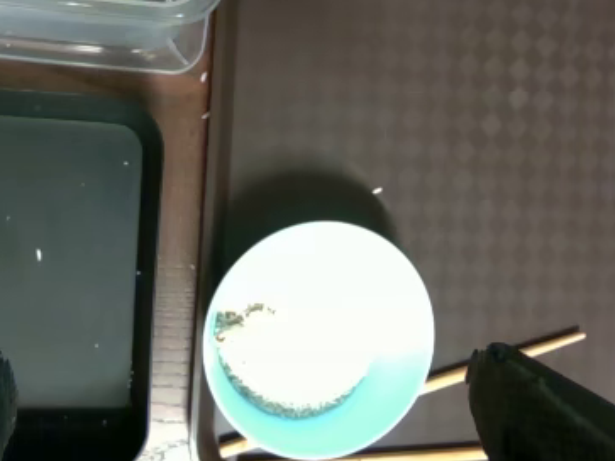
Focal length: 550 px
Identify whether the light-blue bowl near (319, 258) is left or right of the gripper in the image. Right.
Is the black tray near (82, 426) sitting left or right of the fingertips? Left.
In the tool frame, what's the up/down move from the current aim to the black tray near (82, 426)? Down by 18.0 cm.
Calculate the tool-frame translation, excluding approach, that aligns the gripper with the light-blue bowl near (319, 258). Right by 4.5 cm and down by 10.1 cm.
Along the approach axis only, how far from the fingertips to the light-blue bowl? 18.5 cm.
